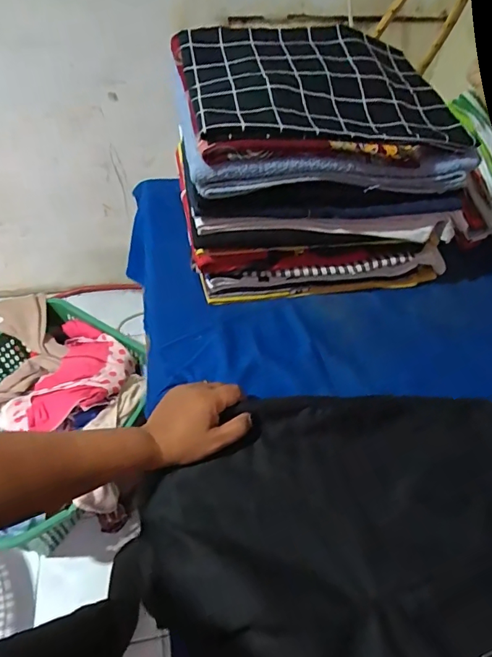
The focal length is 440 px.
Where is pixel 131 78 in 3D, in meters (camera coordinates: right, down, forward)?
(-0.302, -0.659, 1.161)

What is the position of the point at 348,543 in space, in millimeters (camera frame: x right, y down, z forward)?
(98, 205, 421)

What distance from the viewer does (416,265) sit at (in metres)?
0.638

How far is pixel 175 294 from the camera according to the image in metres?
0.642

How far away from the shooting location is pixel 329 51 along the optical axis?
563 millimetres

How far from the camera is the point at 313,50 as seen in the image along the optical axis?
1.842 feet

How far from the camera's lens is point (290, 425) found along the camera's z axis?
1.596 ft

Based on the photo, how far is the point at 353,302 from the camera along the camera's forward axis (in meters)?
0.638

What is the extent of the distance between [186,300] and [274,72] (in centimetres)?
30.5

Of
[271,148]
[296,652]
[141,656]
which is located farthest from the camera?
[141,656]

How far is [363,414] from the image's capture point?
1.645 feet

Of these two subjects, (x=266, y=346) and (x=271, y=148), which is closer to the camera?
(x=271, y=148)

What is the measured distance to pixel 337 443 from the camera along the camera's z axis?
483 mm

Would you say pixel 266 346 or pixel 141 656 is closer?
pixel 266 346

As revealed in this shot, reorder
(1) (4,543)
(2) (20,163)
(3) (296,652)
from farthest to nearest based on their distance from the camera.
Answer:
(2) (20,163) → (1) (4,543) → (3) (296,652)

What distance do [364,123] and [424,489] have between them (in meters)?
0.402

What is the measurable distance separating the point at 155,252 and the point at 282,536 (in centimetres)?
46.4

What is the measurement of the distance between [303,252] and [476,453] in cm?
31.3

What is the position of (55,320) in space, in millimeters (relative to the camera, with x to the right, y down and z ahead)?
(-528, -23, 1224)

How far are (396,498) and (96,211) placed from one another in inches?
51.92

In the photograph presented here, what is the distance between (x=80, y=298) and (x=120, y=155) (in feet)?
1.970

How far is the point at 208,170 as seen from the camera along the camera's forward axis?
457 mm

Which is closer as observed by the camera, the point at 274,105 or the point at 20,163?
the point at 274,105
